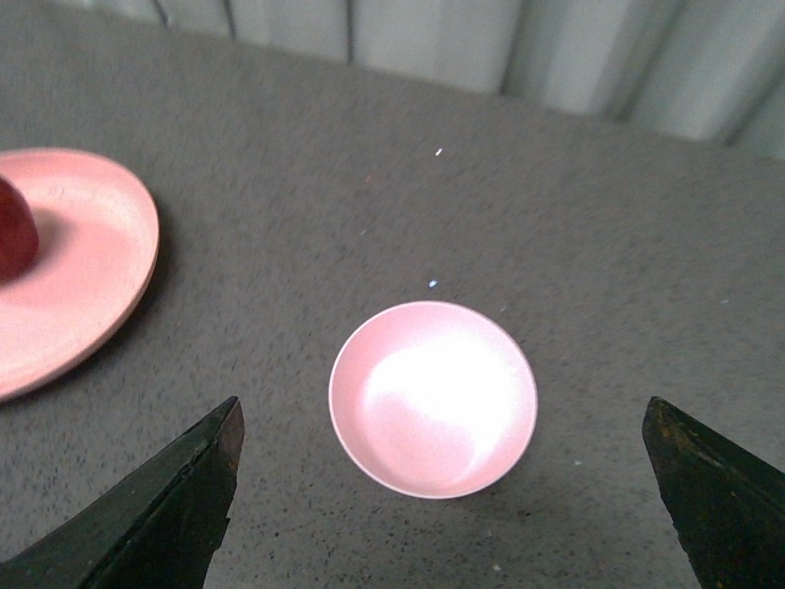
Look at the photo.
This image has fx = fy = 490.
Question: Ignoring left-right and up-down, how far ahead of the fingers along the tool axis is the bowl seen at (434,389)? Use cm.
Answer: 18.0 cm.

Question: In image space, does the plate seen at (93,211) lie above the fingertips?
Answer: Yes.

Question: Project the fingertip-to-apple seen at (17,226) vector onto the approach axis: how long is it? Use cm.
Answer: 24.9 cm.

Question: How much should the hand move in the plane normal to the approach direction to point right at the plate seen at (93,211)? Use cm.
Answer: Left 26.0 cm / down 6.9 cm.

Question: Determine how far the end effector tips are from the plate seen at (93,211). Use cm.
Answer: 41.2 cm.

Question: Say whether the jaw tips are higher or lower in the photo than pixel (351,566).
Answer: Higher.

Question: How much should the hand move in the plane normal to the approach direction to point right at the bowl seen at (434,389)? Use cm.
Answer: Right 2.0 cm / down 14.8 cm.

